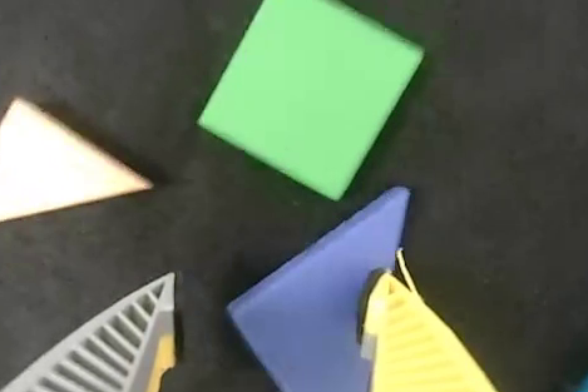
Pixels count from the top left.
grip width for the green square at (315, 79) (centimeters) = 3.4
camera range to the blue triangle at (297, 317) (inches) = 4.8
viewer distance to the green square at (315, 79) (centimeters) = 11.7
